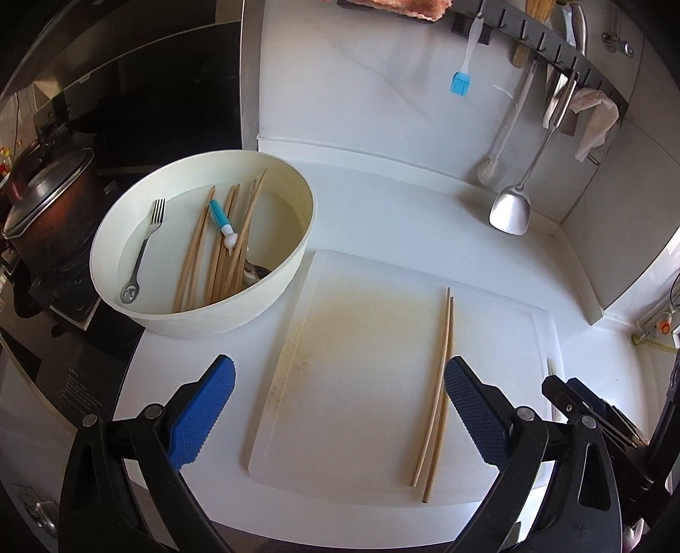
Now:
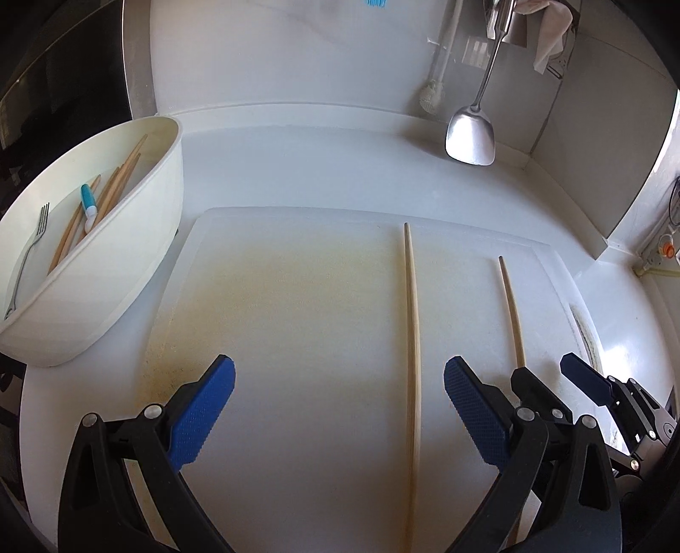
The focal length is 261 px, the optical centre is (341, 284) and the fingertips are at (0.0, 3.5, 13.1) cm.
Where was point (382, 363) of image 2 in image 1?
[418, 386]
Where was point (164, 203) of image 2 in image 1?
[299, 241]
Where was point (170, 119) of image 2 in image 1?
[289, 164]
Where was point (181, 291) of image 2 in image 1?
[309, 307]
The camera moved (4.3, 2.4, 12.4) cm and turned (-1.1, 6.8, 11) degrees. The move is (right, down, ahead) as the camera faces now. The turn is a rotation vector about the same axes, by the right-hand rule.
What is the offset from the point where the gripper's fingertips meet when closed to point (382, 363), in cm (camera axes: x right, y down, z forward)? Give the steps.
Same point in image 1: (418, 386)
Lens distortion: too large to triangulate
Depth ≈ 13.7 cm
Right of the camera ≈ 2.3 cm
Down from the camera ≈ 4.3 cm
Offset = (right, down, depth) − fingertips = (2.3, 4.3, 13.7) − (0.0, 3.5, 13.1) = (2.3, 0.8, 0.6) cm
Between the fingers? maybe
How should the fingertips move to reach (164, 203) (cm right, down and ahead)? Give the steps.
Same point in image 1: (299, 241)
Lens distortion: too large to triangulate
Depth ≈ 14.2 cm
Right of the camera ≈ -12.1 cm
Down from the camera ≈ -5.5 cm
Offset = (right, down, depth) − fingertips = (-12.1, -5.5, 14.2) − (0.0, 3.5, 13.1) = (-12.1, -9.0, 1.1) cm
Between the fingers? no
